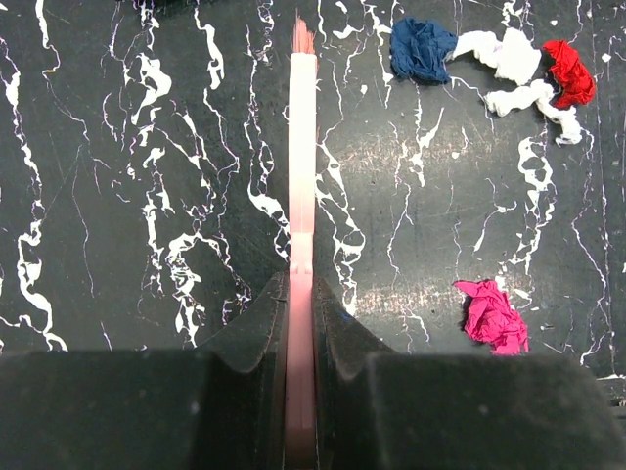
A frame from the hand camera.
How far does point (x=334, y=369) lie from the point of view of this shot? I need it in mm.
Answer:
65 mm or so.
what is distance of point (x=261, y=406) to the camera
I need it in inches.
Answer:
I'd estimate 2.5 in.
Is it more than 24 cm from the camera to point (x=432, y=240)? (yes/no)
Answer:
yes
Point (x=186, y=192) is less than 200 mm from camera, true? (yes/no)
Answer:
no
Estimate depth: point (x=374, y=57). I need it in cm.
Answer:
About 30.6 cm from the camera.
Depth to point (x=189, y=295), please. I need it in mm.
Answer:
I'd say 328 mm.
